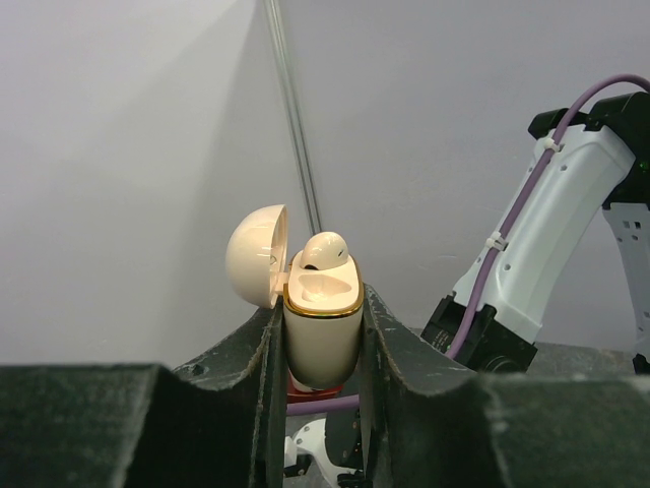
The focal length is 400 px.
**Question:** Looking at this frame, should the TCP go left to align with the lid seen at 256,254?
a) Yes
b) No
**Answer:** a) Yes

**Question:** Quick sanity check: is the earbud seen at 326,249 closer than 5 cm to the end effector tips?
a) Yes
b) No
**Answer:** a) Yes

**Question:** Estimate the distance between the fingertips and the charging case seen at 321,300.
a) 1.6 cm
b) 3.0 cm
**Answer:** b) 3.0 cm

